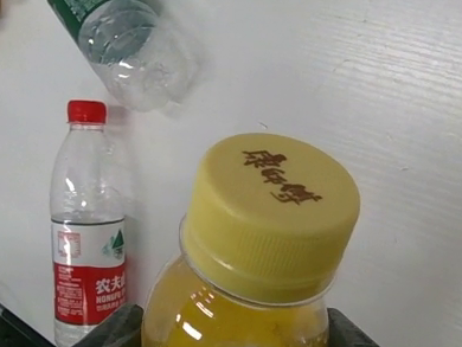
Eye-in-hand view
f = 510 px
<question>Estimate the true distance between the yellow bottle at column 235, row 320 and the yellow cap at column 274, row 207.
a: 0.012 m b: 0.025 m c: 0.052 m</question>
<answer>b: 0.025 m</answer>
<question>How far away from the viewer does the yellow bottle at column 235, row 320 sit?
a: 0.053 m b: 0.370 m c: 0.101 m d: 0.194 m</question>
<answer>c: 0.101 m</answer>
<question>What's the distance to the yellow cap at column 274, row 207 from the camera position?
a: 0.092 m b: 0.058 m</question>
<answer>a: 0.092 m</answer>
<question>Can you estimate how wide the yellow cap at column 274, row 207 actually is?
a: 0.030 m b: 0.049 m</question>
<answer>a: 0.030 m</answer>
